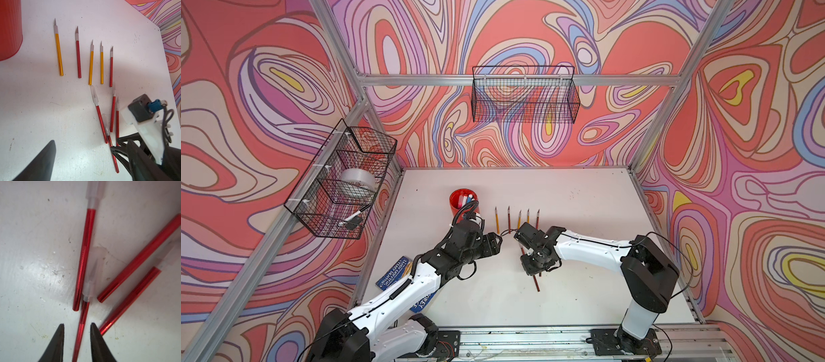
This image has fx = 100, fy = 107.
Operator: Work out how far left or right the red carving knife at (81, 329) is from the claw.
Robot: About 0.4 cm right.
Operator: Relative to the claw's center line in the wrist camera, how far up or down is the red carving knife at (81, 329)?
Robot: 2.9 cm down in the tool frame.
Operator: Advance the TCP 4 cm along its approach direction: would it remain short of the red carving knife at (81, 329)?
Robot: No.
